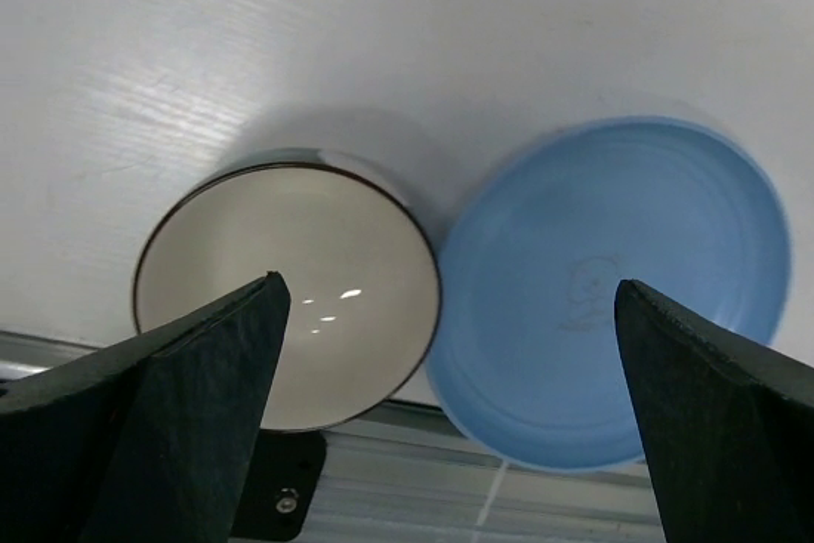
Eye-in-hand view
(1) Right or left: which way to slide the gripper toward the plate at <653, 200>? Tell me briefly.
Solution: Right, no doubt.
(2) Is the plate at <653, 200> still farther away than 0.06 meters along the line the tool tip is pointing? Yes or no?
Solution: yes
